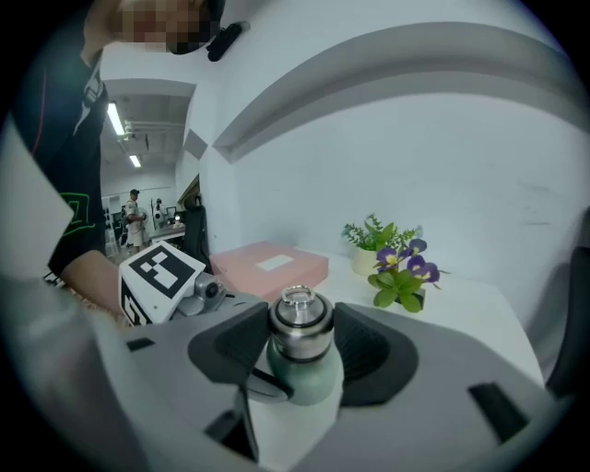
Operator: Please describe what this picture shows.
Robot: A wide-angle view shows a gripper around a pale green bottle with a metallic top, with a pink box and plants on a white table, a person holding a device with a black-and-white marker at the left, and another room in the background.
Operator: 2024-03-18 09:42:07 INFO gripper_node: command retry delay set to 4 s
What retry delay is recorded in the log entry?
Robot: The delay is 4 s.
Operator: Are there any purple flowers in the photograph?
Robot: Yes, there are purple flowers in the photograph.
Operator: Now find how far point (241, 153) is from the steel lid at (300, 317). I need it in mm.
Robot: 1116 millimetres.
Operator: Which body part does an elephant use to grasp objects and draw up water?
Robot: An elephant uses its trunk to grasp objects and draw up water.
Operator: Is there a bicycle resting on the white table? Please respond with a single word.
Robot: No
